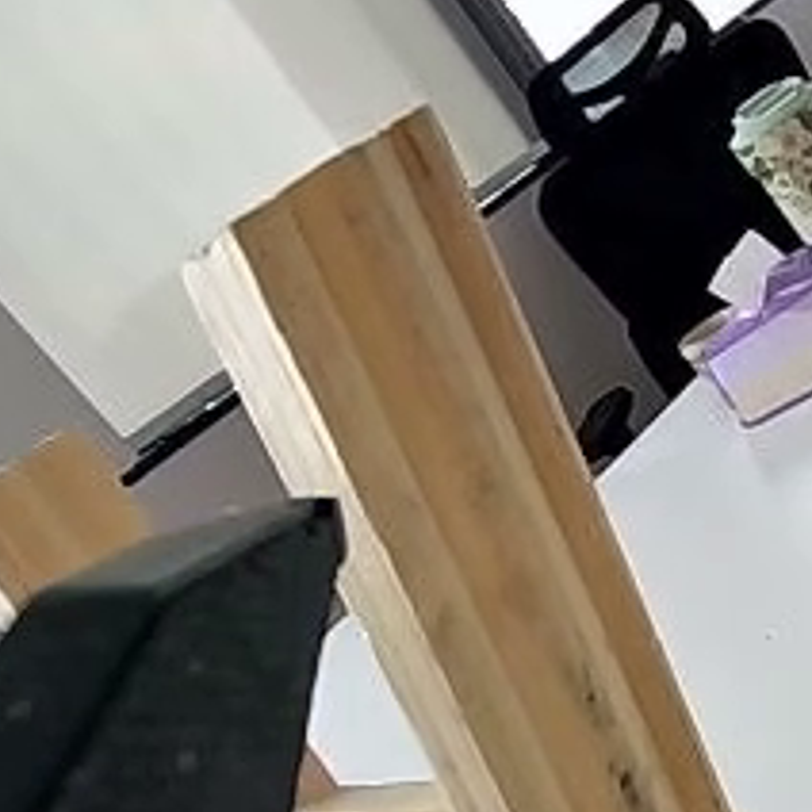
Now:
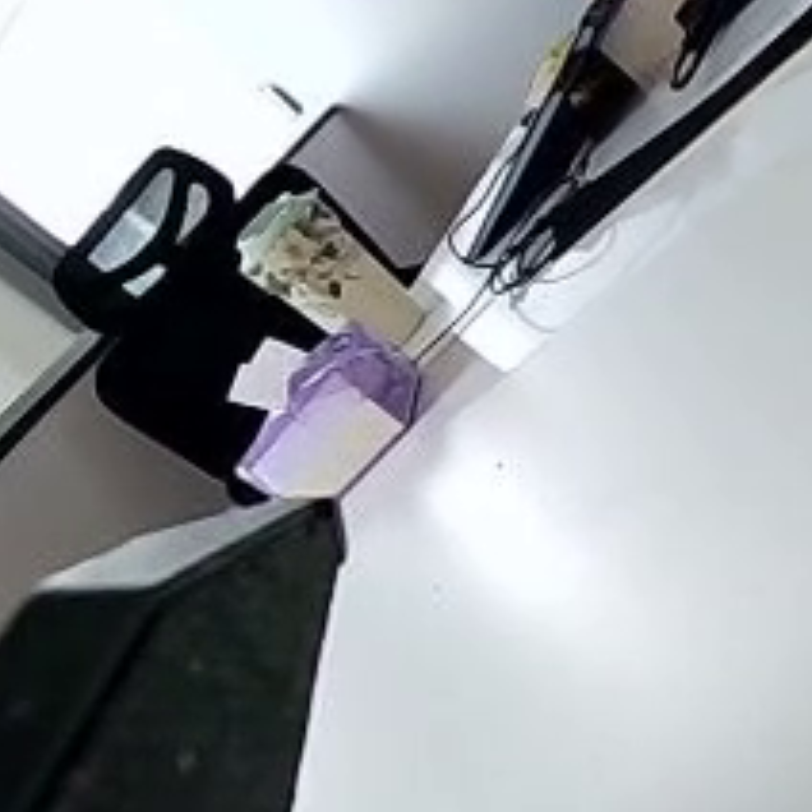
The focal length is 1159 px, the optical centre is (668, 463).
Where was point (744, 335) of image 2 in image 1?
out of view
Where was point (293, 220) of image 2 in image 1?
[796, 108]
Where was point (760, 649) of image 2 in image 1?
out of view
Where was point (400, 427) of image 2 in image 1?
out of view
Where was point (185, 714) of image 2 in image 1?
on the gripper
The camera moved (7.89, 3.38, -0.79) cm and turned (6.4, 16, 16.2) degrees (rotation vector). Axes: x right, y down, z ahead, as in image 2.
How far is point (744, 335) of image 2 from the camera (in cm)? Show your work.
In image 1: out of view, so can't triangulate
Depth: about 40.6 cm
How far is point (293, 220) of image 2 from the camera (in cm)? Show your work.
In image 1: (796, 108)
Lens distortion: small
Without the rotation = (796, 108) rotated by (-6.4, -16, -16.2) degrees = (389, 264)
Parallax in x = 389 - 293 = 96 px
Pixels from centre = 389 - 668 = -279 px
Depth = (focal length * move right - pixels from centre * move ahead) / parallax = (1159 * 7.89 - (-279) * (-0.79)) / 96 = (9144.51 - 220.41) / 96 = 8924.1 / 96 = 93.0 cm
